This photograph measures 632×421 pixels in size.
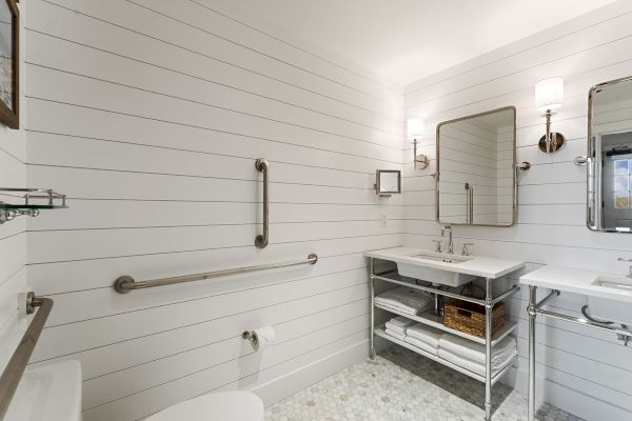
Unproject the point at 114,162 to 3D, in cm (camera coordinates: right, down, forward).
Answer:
(-89, -21, 132)

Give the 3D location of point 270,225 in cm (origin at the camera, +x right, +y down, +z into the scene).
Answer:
(-28, 9, 182)

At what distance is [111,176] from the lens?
1310 mm

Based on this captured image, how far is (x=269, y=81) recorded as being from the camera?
1820 mm

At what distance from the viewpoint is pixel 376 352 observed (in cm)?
247

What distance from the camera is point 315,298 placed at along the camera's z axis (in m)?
2.07

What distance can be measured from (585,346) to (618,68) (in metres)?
1.59

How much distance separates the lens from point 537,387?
1918mm

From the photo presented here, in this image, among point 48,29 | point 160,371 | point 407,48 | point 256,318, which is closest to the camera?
point 48,29

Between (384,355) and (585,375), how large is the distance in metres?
1.26

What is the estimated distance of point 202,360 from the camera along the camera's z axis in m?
1.58

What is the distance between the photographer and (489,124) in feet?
7.04

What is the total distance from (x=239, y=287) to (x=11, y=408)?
1003 mm

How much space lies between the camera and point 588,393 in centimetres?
174

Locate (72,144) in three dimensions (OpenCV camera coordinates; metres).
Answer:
(-1.00, -0.27, 1.22)

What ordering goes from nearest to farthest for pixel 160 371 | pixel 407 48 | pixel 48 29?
1. pixel 48 29
2. pixel 160 371
3. pixel 407 48

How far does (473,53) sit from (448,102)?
0.37 m

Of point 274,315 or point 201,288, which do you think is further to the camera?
point 274,315

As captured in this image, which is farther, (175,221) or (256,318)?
(256,318)

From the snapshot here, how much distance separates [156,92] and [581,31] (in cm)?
240

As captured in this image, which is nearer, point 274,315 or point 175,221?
point 175,221

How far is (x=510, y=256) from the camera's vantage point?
2.05 m

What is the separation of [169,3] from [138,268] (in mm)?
1287
